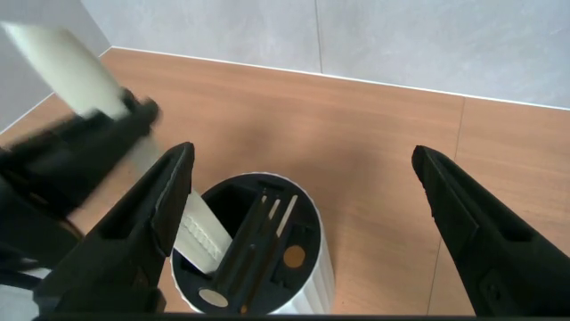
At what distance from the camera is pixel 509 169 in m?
0.500

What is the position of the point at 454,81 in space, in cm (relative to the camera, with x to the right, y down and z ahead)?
(34.3, -15.5, 57.6)

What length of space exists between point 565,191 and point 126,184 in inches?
30.97

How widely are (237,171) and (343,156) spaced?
0.220 metres

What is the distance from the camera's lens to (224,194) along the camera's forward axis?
322mm

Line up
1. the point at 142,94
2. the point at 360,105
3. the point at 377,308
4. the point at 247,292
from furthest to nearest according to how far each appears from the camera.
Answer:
the point at 142,94 > the point at 360,105 > the point at 377,308 > the point at 247,292

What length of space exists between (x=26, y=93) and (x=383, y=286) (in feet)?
3.450

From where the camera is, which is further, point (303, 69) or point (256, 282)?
point (303, 69)

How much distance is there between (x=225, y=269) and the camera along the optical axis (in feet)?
0.871

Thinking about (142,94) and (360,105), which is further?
(142,94)

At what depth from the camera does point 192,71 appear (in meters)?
0.861

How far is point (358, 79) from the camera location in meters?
0.672

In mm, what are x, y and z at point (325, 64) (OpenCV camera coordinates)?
(99, -220, 677)

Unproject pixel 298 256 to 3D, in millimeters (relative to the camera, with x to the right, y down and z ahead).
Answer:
(14, 88, 264)

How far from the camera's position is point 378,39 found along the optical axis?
0.578 meters

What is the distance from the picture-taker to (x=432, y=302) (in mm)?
396

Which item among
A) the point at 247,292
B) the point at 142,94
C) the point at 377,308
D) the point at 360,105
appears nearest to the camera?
the point at 247,292

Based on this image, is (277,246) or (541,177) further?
(541,177)

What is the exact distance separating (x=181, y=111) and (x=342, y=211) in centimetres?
51.8

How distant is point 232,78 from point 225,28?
13.2cm

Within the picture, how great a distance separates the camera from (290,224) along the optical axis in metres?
0.282

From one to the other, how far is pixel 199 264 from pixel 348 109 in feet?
1.605

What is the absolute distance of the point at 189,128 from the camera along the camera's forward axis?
73.2 cm
